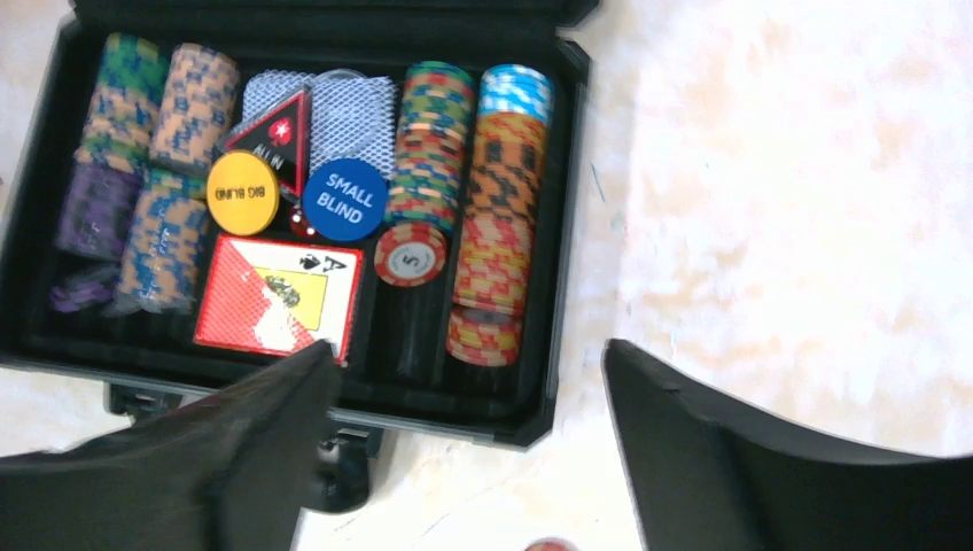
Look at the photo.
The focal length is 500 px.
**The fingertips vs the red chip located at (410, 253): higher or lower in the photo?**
Lower

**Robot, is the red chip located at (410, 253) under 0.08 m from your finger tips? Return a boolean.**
False

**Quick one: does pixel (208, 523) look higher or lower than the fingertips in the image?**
Lower

